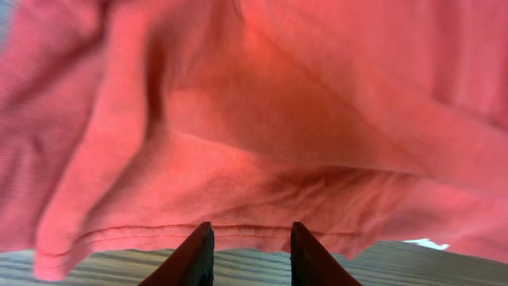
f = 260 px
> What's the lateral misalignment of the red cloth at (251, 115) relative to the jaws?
left: 0.1 cm
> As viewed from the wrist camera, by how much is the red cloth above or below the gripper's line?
up: 2.6 cm
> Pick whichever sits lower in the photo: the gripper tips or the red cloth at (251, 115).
the gripper tips
